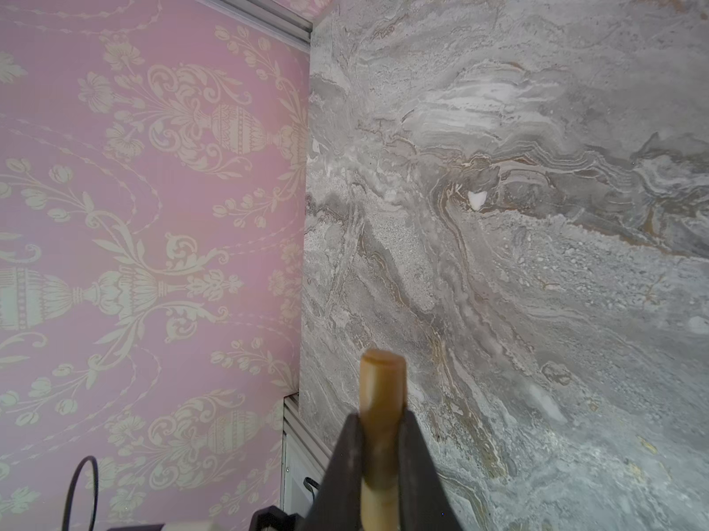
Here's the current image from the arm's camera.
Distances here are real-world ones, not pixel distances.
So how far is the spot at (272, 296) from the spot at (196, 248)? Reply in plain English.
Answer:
They're about 168 millimeters apart.
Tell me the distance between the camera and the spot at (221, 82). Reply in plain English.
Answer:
Depth: 553 millimeters.
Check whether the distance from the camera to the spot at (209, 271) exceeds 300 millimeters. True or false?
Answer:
true
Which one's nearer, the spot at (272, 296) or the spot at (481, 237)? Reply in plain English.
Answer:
It looks like the spot at (481, 237) is nearer.
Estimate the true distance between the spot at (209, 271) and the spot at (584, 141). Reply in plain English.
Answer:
approx 581 millimeters
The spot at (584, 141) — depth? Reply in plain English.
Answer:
That's 211 millimeters.
